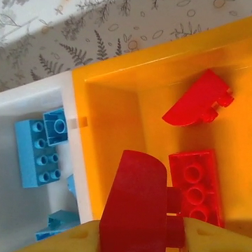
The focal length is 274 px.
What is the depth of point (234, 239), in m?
0.07
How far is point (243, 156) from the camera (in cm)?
20.5
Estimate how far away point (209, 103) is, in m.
0.18
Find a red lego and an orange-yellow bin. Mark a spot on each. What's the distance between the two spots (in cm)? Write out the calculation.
Red lego: pixel (133, 212), depth ≈ 8.3 cm
Orange-yellow bin: pixel (108, 121), depth ≈ 18.9 cm
Offset across the image ≈ 3.5 cm
Depth offset = 18.9 - 8.3 = 10.6 cm
Straight-line distance = √(offset across the image² + depth offset²) = √(3.5² + 10.6²) = 11.2 cm
